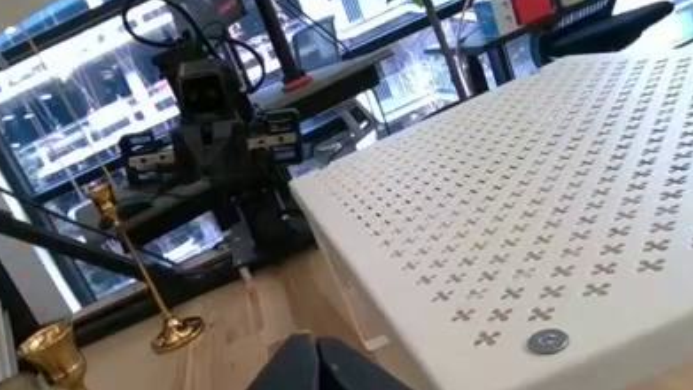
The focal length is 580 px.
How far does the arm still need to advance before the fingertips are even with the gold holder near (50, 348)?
roughly 0.180 m

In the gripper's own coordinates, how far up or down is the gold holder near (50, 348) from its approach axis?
down 0.101 m

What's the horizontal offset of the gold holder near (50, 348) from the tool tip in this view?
left 0.131 m

